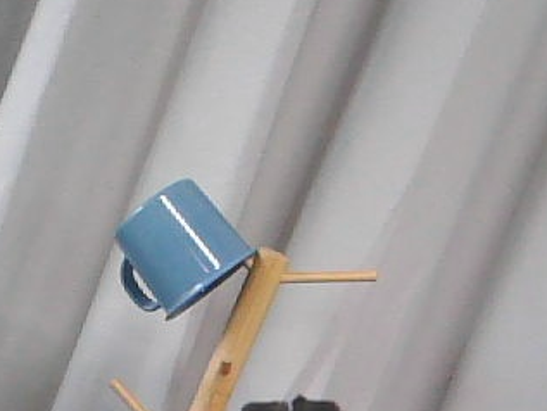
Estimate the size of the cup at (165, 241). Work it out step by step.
Real size ≈ 6.8 cm
Endpoints: (138, 209), (207, 291)
Size in pixels = sqrt((207 - 138)^2 + (291 - 209)^2) = 107 px
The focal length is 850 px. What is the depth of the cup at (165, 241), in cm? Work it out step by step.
Distance = focal length * real size / size in pixels = 850 * 6.8 / 107 = 54.0 cm
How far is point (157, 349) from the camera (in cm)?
71.5
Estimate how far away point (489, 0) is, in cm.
65.3
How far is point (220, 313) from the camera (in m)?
0.711
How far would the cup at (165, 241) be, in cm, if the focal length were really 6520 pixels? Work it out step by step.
Distance = focal length * real size / size in pixels = 6520 * 6.8 / 107 = 414.4 cm
